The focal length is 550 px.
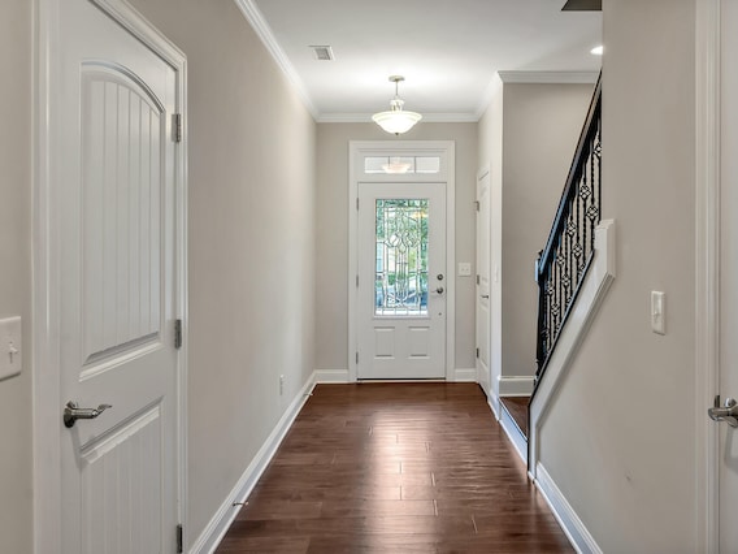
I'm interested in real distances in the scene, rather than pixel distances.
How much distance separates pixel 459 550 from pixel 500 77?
3332mm

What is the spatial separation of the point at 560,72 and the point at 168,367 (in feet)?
12.2

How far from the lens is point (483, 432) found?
3944 millimetres

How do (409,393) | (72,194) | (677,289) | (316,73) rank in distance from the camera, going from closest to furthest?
1. (72,194)
2. (677,289)
3. (316,73)
4. (409,393)

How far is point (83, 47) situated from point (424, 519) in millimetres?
2378

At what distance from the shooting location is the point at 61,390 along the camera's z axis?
1.22m

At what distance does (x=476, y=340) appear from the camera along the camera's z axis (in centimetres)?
547

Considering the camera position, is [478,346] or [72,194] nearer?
[72,194]

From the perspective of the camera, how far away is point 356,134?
17.9ft

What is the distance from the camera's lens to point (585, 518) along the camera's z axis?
229cm

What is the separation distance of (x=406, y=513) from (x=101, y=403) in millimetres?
1772

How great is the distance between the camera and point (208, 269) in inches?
89.8

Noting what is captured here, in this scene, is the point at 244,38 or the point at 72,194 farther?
the point at 244,38

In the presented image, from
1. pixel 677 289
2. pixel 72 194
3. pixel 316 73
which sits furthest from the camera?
pixel 316 73

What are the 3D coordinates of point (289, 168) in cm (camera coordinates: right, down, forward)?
(-61, -82, 412)

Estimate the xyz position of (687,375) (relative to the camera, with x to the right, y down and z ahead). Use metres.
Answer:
(0.86, 0.26, 1.50)

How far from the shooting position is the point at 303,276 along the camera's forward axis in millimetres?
4856

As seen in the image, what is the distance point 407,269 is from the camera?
18.1 ft

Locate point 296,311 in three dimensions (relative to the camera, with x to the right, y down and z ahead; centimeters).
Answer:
(-60, 29, 453)

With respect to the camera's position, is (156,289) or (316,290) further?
(316,290)

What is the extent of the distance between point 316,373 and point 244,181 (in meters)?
2.98

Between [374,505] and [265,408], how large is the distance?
0.95 m

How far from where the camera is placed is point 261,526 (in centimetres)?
255
